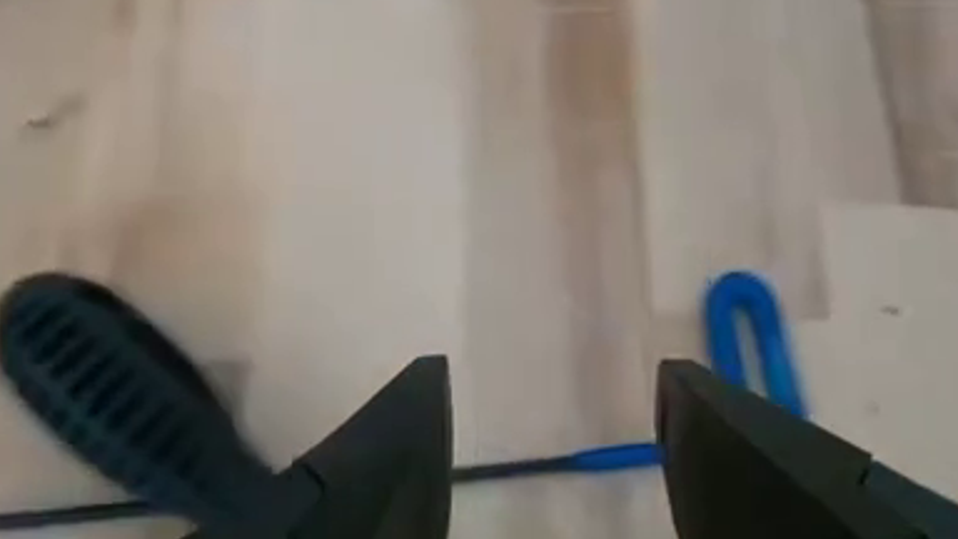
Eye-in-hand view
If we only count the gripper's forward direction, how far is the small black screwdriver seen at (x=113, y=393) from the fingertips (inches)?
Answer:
Approximately 1.3 in.
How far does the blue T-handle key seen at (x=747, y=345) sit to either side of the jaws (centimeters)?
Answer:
5.1 cm right.
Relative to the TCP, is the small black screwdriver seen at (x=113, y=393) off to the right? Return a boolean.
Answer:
False
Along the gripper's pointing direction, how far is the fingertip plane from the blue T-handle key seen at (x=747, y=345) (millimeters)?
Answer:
Approximately 73 mm.
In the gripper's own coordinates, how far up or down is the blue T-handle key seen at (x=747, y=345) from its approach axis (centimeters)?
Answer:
2.9 cm down.
